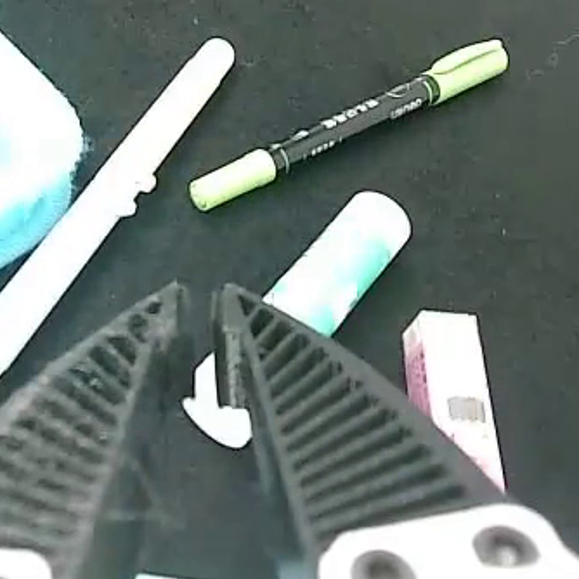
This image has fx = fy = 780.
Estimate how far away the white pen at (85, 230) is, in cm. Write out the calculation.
Real span ≈ 1.2 cm
Edges: (65, 214), (100, 242)
Span in pixels = √((100 − 65)² + (242 − 214)²) = 45 px
Depth = focal length × real span / span in pixels = 780 × 1.2 / 45 = 20.8 cm
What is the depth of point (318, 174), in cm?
24.3
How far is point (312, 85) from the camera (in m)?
0.261
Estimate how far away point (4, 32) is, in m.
0.243
